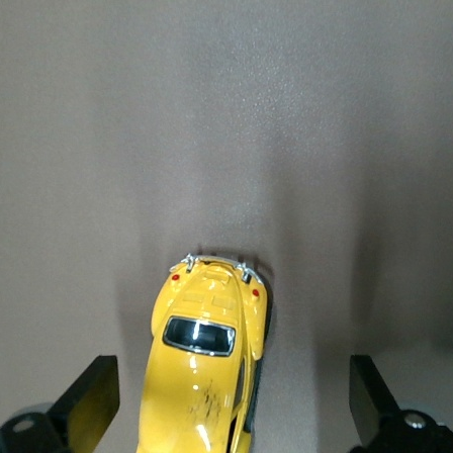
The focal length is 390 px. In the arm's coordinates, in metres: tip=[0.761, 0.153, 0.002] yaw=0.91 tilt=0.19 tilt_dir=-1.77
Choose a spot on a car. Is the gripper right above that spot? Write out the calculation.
Car: pixel (205, 358)
Where the gripper would land: (235, 362)
Error right in the picture ≈ -0.004 m
Error up in the picture ≈ 0.018 m
Picture right, in the arm's axes = (cos(yaw), sin(yaw)) = (cos(0.91), sin(0.91)) = (0.614, 0.790)
Picture up, in the arm's axes = (-sin(yaw), cos(yaw)) = (-0.790, 0.614)
Move = error right · picture right + error up · picture up = -0.004 · (0.614, 0.790) + 0.018 · (-0.790, 0.614) = (-0.017, 0.008) m
Goal = tip + move = (0.761, 0.153) + (-0.017, 0.008) = (0.744, 0.161) m
Length of the move = √((-0.017)² + 0.008²) = 0.019 m
Lined up (within 0.02 m)? 0.019 < 0.02, so yes
